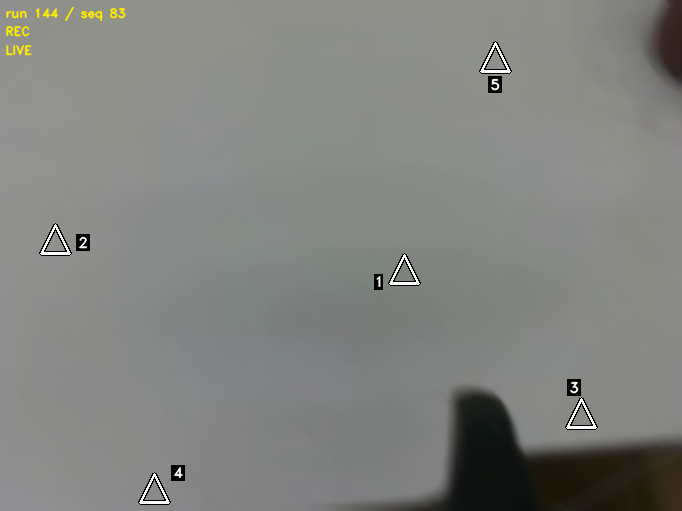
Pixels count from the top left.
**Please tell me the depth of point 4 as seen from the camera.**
18in

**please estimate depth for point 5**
23in

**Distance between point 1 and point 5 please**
8in

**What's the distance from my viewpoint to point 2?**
21in

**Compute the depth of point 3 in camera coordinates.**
18in

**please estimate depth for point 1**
20in

